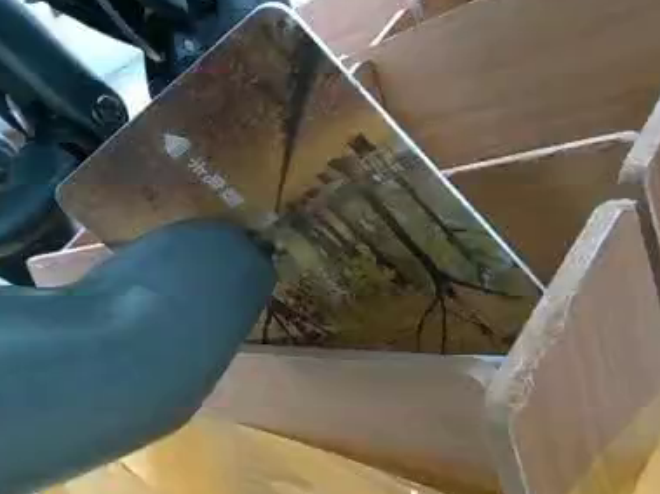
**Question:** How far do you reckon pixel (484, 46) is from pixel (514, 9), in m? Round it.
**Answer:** 0.01

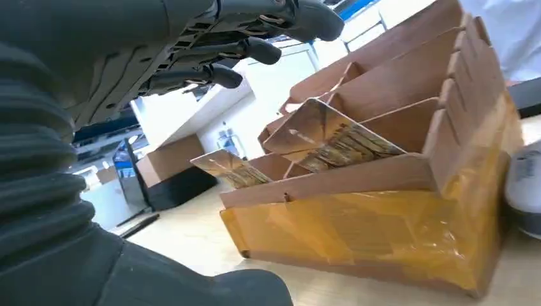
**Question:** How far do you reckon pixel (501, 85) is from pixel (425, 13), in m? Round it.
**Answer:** 0.07

